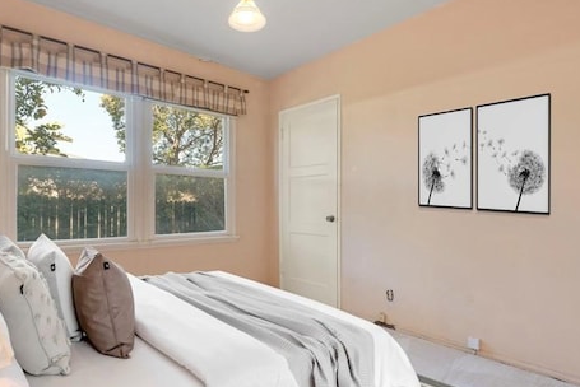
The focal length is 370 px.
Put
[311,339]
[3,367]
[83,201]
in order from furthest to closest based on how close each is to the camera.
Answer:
1. [83,201]
2. [311,339]
3. [3,367]

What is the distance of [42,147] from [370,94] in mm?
2825

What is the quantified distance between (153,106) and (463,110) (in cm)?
268

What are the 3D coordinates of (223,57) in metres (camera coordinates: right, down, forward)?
(-0.69, -1.40, 3.80)

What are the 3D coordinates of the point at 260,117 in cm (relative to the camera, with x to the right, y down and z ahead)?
(-36, -90, 437)

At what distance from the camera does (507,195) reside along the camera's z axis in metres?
2.60

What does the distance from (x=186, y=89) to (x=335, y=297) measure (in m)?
2.54

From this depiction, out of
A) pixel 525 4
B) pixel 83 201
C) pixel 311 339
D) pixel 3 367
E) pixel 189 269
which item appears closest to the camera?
pixel 3 367

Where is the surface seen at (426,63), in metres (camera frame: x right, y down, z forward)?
(1.09, -1.05, 3.05)

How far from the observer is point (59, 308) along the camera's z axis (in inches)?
52.5

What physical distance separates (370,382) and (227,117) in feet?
10.7

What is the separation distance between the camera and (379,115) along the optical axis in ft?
11.0

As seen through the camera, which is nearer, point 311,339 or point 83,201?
point 311,339

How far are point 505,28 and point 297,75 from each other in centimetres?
205

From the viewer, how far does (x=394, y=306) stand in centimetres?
320

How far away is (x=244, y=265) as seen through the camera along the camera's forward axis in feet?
13.7

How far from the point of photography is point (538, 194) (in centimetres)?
247

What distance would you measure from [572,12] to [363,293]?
8.28ft

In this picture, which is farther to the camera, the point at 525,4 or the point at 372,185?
the point at 372,185

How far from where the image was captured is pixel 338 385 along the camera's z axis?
4.32ft

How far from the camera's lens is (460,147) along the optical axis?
2.83 m

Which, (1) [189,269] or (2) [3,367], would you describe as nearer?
(2) [3,367]

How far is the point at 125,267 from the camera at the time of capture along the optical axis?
3.25 m
